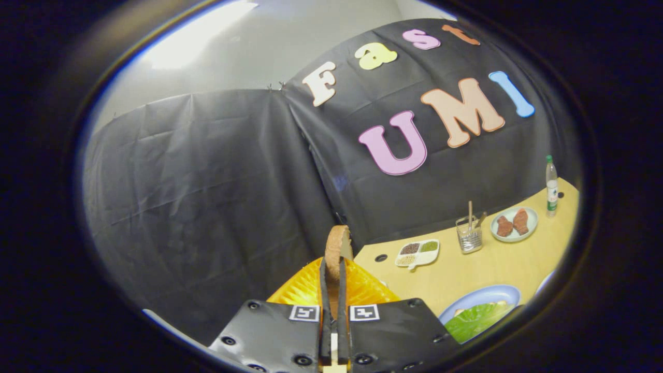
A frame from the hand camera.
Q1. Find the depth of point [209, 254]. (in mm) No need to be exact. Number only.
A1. 474

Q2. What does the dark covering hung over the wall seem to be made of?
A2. Black fabric

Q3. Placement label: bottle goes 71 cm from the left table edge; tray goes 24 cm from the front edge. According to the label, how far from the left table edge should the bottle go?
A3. 71 cm

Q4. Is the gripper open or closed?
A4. The gripper looks closed, with its fingers together.

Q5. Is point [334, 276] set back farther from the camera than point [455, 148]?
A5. nope

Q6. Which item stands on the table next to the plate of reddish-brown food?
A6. A clear bottle with a green cap stands next to that plate.

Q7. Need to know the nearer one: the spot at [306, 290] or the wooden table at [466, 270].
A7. spot at [306, 290]

